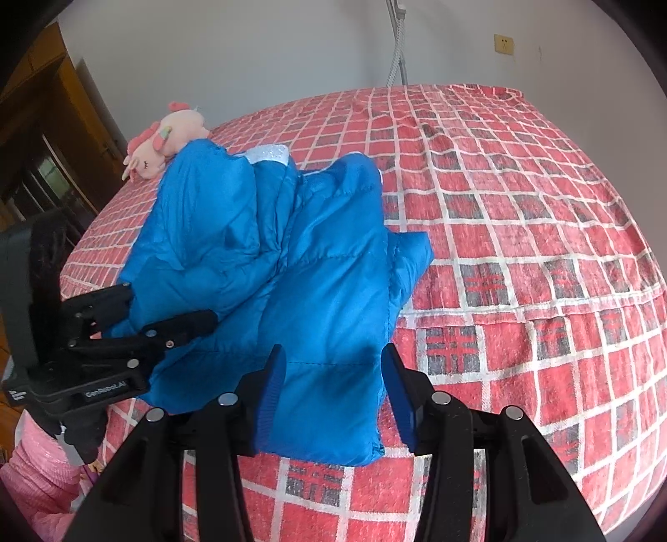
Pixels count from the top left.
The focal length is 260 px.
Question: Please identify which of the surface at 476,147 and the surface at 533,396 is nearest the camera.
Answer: surface at 533,396

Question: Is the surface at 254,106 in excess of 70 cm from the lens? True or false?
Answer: true

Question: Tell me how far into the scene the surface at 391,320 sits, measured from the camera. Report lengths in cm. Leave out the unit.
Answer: 17.4

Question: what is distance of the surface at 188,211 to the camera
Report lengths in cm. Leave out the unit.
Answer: 18.3

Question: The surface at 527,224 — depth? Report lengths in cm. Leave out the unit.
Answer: 21.5

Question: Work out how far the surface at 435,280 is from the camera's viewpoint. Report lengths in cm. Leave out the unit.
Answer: 20.7

